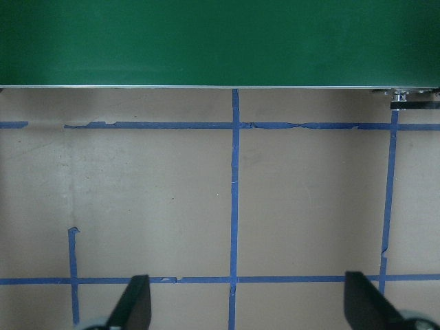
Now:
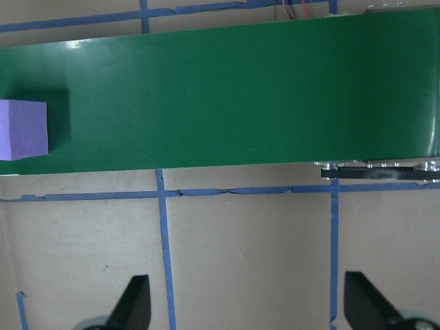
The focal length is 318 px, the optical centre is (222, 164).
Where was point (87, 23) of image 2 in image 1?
out of view
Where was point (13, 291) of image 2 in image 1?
[66, 225]
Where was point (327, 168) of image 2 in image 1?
[398, 99]
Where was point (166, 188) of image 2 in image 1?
[241, 120]
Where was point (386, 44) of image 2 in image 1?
out of view
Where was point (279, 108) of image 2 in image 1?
[372, 35]
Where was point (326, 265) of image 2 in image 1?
[382, 199]
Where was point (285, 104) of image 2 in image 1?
[377, 32]
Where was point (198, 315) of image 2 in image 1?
[259, 249]
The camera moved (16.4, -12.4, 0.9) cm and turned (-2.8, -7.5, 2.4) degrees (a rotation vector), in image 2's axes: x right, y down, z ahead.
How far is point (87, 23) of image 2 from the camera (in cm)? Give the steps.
Match in image 1: out of view, so can't triangulate
Depth ≈ 41.4 cm
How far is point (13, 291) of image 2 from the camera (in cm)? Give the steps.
Match in image 1: (66, 225)
Lens distortion: small
Without the rotation = (66, 225) rotated by (2.8, 7.5, -2.4) degrees = (118, 212)
Disparity in x = 118 - 13 = 105 px
Pixels from centre = 118 - 222 = -104 px
Depth = (focal length × move right - pixels from centre × move ahead) / disparity = (318 × 16.4 - (-104) × 0.9) / 105 = (5215.2 - (-93.6)) / 105 = 5308.8 / 105 = 50.6 cm
